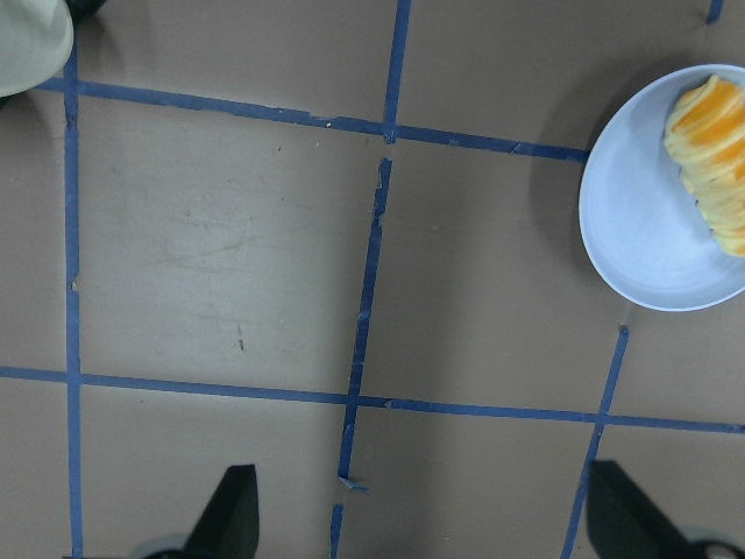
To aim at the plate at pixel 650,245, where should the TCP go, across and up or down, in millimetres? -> right 226, up 56
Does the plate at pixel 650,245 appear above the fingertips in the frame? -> yes
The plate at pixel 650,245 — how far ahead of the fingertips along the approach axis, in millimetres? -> 315
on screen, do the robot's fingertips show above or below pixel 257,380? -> below
